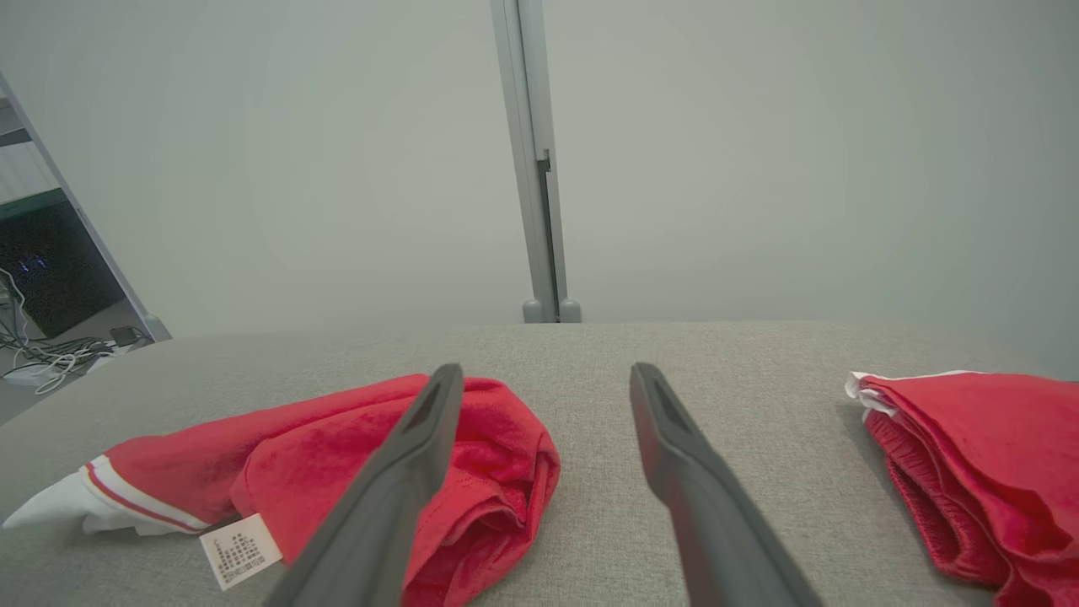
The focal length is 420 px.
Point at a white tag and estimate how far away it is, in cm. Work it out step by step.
Location: (241, 546)
Endpoints: (228, 525), (253, 574)
Size in pixels = sqrt((253 - 228)**2 + (574 - 525)**2) = 55 px
Real size ~ 2.5 cm
Depth = focal length * real size / size in pixels = 420 * 2.5 / 55 = 19.1 cm
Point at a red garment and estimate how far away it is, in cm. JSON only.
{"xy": [979, 435], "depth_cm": 20.4}
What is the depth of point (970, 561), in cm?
17.7
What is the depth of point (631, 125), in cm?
60.6
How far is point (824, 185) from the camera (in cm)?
60.0
